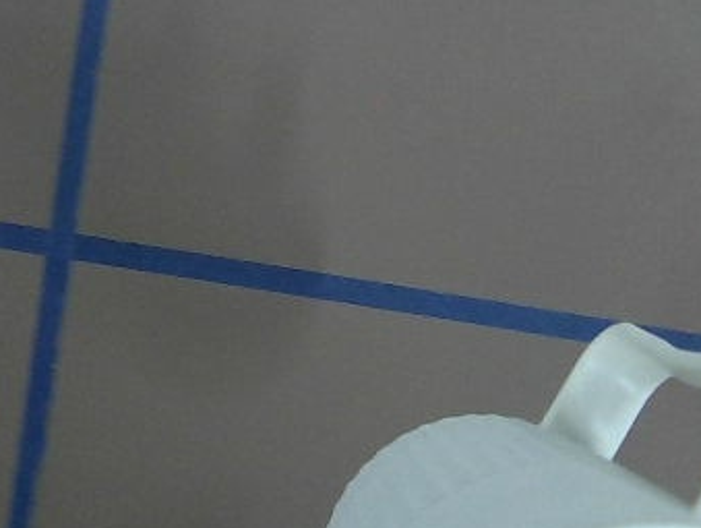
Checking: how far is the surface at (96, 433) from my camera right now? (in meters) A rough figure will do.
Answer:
0.35
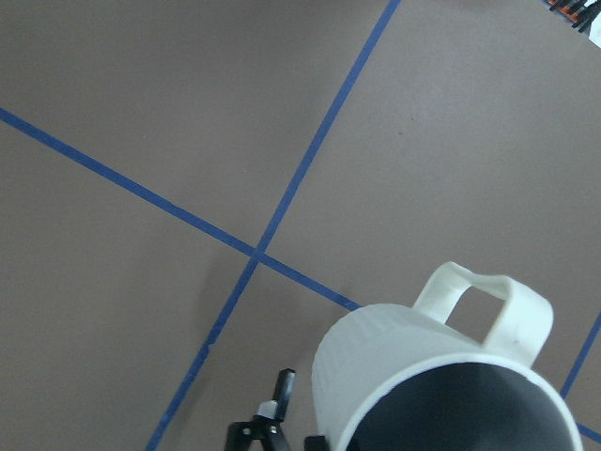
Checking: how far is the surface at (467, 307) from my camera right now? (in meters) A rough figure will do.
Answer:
0.49
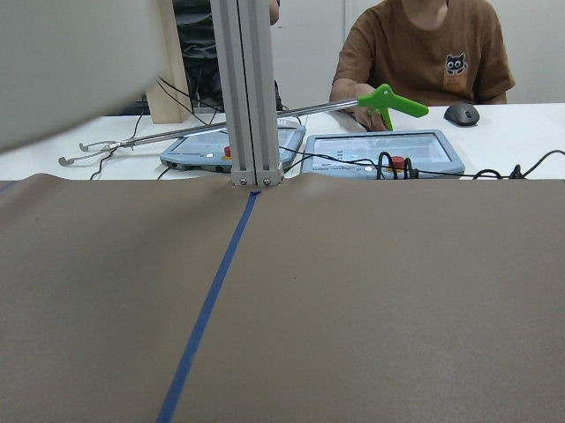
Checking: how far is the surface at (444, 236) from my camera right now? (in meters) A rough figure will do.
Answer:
0.43
